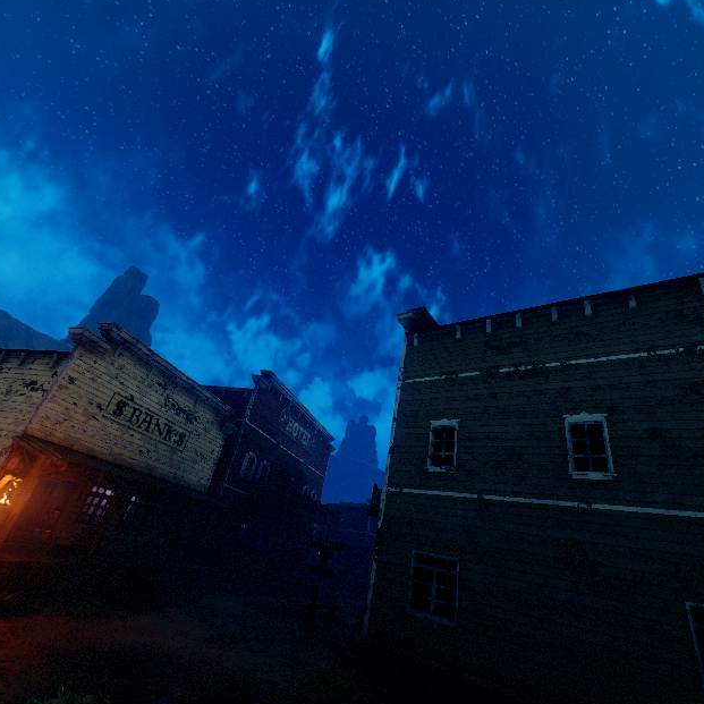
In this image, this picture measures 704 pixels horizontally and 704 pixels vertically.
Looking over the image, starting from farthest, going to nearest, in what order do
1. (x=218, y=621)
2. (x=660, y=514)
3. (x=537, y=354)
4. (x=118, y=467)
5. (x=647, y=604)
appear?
(x=118, y=467) > (x=218, y=621) > (x=537, y=354) > (x=660, y=514) > (x=647, y=604)

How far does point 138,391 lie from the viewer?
15772 millimetres

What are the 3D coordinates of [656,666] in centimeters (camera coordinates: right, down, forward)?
(590, 608, 709)

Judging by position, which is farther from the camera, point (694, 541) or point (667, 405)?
point (667, 405)

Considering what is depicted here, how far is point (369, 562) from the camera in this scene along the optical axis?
34093 mm

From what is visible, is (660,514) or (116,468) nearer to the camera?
(660,514)

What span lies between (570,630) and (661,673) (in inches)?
59.4

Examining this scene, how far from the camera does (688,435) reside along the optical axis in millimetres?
8491

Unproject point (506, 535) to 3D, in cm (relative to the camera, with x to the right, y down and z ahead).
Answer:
(406, 484, 961)

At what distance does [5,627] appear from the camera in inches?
324

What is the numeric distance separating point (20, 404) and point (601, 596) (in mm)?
17806

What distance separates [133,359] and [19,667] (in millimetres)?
10859

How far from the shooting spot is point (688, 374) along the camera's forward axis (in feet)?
29.7

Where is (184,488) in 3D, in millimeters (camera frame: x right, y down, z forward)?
(-8164, 6623, 17650)

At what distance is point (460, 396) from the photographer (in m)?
12.4

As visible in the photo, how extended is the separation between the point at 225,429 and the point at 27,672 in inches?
578

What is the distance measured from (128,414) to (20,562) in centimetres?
611

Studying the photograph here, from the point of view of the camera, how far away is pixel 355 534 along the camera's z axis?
121ft

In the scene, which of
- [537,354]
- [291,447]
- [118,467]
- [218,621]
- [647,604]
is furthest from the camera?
[291,447]

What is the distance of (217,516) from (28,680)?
1556cm

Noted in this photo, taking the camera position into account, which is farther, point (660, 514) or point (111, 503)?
point (111, 503)

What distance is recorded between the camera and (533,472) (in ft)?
32.7

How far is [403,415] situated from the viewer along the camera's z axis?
1333cm
